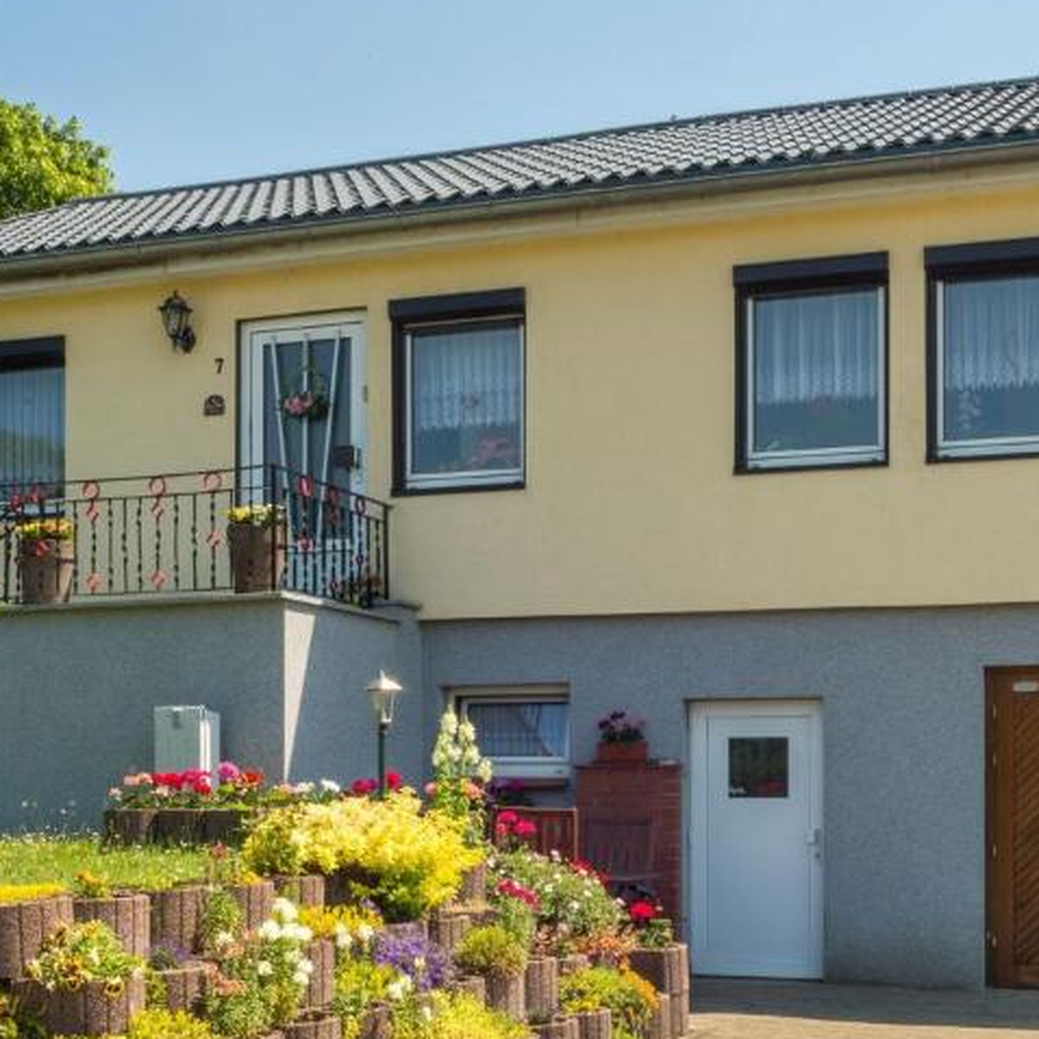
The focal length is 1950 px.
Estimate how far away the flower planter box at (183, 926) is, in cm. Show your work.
Edge pixels: (179, 885), (179, 959)
Real size: about 29.3 cm
Size in pixels = 959 - 885 = 74 px
Depth = focal length * real size / size in pixels = 1950 * 29.3 / 74 = 772.1 cm
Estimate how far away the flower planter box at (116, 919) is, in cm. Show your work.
Edge pixels: (75, 919), (148, 919)
Real size: about 27.3 cm
Size in pixels = 148 - 75 = 73 px
Depth = focal length * real size / size in pixels = 1950 * 27.3 / 73 = 729.2 cm
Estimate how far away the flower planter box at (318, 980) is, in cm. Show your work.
Edge pixels: (323, 937), (318, 1014)
Real size: about 31.9 cm
Size in pixels = sqrt((323 - 318)^2 + (1014 - 937)^2) = 77 px
Depth = focal length * real size / size in pixels = 1950 * 31.9 / 77 = 807.9 cm
